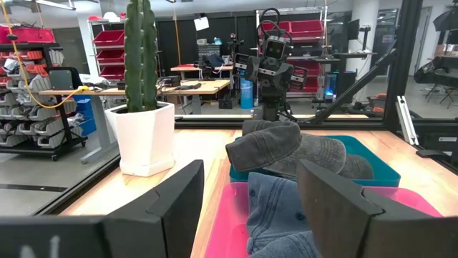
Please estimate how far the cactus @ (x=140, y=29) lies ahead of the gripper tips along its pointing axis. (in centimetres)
38.9cm
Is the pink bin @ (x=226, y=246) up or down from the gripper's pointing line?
down
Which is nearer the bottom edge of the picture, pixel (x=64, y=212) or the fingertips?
pixel (x=64, y=212)
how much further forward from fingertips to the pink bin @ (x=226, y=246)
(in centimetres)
14.8cm
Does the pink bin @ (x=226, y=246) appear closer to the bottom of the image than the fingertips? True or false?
true
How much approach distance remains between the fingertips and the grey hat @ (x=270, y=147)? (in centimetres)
24.2cm
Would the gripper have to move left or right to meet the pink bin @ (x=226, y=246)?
left
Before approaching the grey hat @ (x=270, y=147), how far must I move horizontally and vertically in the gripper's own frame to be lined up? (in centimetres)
right 5.2cm and down 9.6cm
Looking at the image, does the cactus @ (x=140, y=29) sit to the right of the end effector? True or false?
false
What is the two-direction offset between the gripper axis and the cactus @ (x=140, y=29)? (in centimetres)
left 18.7cm and up 8.9cm
